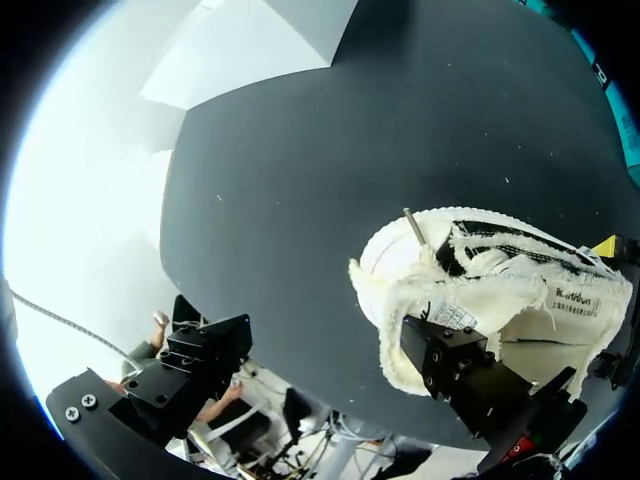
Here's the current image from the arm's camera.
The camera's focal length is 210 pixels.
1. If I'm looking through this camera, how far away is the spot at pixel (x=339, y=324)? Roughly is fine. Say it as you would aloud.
Seven inches.
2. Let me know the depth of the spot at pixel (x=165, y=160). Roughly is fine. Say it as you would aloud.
Twenty-eight inches.
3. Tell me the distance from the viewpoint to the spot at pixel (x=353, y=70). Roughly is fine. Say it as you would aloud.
Six inches.
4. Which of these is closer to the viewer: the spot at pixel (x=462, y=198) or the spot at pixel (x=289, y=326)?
The spot at pixel (x=462, y=198).
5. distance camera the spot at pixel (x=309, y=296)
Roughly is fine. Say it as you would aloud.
Eight inches.
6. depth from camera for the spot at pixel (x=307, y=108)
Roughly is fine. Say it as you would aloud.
Seven inches.
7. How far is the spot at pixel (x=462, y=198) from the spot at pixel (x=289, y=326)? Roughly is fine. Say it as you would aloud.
Eight inches.
